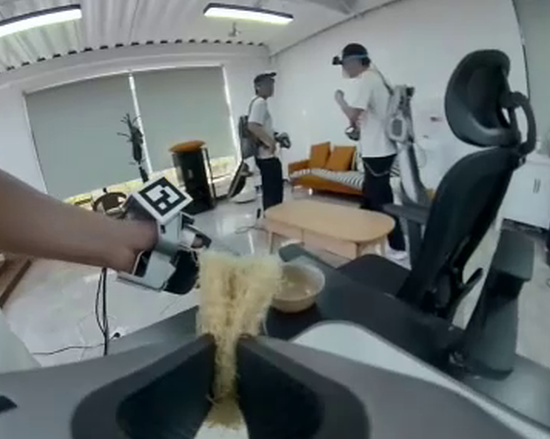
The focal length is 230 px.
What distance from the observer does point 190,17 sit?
245.1 centimetres

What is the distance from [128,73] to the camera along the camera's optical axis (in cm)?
280.5

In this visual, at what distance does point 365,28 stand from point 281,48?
68.07 inches

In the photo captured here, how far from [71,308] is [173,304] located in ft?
3.202

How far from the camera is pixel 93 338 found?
3.924ft

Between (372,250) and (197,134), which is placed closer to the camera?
(372,250)

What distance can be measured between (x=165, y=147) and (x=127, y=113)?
823 millimetres

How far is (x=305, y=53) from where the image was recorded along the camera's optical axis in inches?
143.58

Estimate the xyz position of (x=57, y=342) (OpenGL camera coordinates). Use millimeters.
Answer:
(-1512, -909, -1098)

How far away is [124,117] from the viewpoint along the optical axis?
115.28 inches

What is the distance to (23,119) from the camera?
6.575 ft

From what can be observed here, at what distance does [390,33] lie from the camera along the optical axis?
2570mm

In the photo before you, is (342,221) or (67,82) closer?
(342,221)

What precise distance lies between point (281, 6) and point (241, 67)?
1492mm

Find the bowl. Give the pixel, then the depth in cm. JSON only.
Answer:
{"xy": [301, 284], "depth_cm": 44.4}

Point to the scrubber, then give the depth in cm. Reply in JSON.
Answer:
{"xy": [230, 287], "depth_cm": 11.0}

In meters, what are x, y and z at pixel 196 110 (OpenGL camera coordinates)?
(-1.287, 1.886, -3.584)

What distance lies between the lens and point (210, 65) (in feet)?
11.574

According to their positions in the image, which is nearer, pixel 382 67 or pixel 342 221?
pixel 342 221
